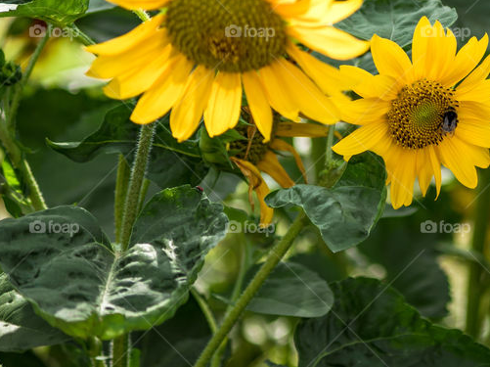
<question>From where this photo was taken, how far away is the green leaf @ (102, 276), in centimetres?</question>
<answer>Maybe 67.2 centimetres.</answer>
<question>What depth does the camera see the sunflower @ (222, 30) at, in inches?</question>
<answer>Somewhere near 25.2 inches.</answer>
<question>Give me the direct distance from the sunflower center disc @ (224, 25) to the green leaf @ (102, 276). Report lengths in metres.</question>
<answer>Around 0.150 metres, point to point.</answer>
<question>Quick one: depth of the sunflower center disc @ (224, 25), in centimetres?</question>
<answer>Maybe 64.0 centimetres.</answer>
